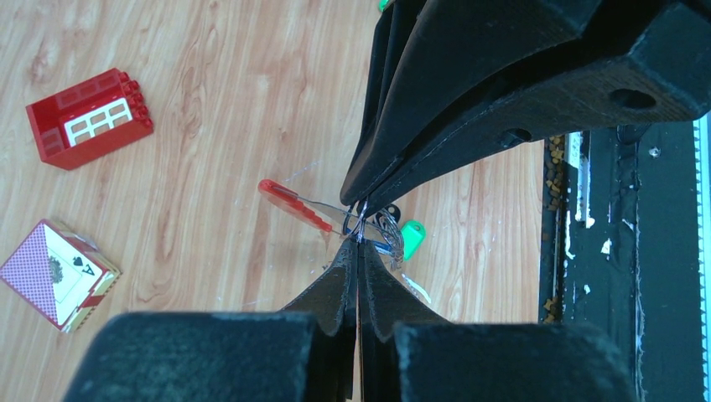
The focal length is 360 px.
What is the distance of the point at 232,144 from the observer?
37.4 cm

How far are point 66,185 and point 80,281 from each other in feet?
0.364

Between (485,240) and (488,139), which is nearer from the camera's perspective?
(488,139)

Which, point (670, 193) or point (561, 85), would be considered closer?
point (561, 85)

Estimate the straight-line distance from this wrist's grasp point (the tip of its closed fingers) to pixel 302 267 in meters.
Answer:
0.208

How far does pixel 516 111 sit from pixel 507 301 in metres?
0.284

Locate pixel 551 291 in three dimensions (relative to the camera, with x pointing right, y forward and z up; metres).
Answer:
(0.181, 0.344, -0.083)

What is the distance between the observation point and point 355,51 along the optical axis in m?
0.388

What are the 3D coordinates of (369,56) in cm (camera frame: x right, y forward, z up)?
(0.8, 38.6, 15.8)

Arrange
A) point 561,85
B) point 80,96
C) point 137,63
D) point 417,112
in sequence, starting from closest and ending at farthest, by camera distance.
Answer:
point 561,85, point 417,112, point 80,96, point 137,63

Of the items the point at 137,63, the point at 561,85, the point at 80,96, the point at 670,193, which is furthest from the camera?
the point at 137,63

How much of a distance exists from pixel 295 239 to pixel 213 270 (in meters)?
0.085

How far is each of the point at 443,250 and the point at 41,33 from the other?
0.510 m

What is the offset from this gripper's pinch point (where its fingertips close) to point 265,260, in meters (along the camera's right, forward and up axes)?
(-0.092, 0.199, -0.036)

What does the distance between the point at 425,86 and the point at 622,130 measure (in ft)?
1.160

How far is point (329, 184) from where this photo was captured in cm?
36.0

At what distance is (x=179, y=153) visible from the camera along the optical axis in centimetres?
37.5

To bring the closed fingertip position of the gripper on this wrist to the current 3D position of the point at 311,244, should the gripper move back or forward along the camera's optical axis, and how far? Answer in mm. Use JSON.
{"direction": "forward", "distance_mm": 200}

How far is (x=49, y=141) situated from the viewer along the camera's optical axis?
358mm

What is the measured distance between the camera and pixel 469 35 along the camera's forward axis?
0.225 feet

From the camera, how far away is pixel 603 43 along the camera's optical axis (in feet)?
0.209

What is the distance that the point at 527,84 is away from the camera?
0.078 meters

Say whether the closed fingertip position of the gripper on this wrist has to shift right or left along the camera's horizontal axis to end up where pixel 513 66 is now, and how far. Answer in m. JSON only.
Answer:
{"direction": "right", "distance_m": 0.036}

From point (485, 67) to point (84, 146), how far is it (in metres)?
0.412

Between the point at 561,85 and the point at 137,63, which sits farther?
the point at 137,63

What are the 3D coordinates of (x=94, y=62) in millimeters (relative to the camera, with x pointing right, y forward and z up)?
(-300, 401, 159)

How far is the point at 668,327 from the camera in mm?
315
